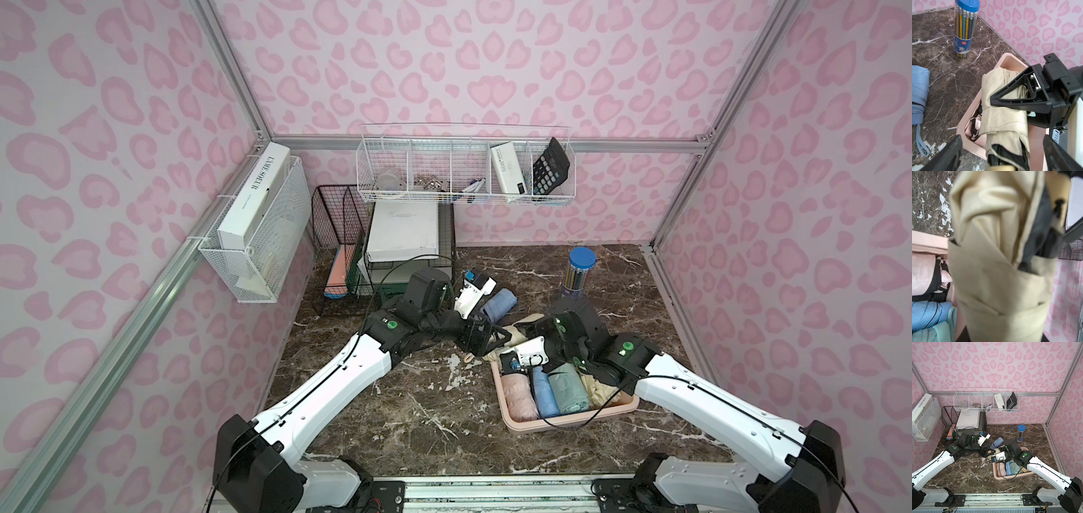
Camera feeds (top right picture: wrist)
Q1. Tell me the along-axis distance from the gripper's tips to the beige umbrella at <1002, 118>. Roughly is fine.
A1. 3 cm

